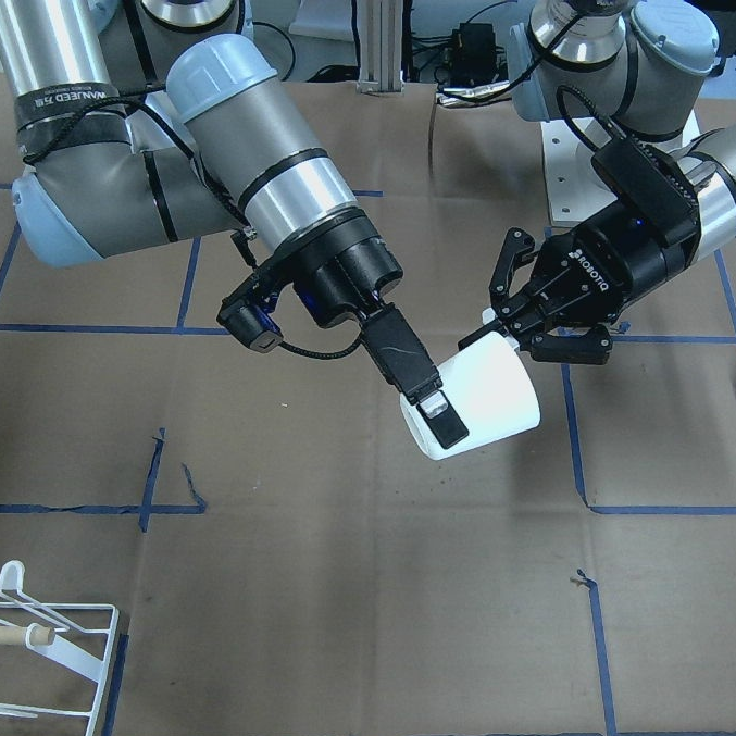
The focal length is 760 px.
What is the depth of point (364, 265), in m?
0.527
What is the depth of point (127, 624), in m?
0.773
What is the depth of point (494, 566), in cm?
82.9
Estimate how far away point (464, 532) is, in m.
0.844
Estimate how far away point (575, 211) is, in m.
1.082
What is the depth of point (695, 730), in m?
0.750
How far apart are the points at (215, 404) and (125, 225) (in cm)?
33.5
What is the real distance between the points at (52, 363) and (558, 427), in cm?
62.3
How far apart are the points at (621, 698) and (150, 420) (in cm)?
60.8
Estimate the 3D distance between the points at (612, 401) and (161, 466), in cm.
54.3
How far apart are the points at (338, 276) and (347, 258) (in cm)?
1.4
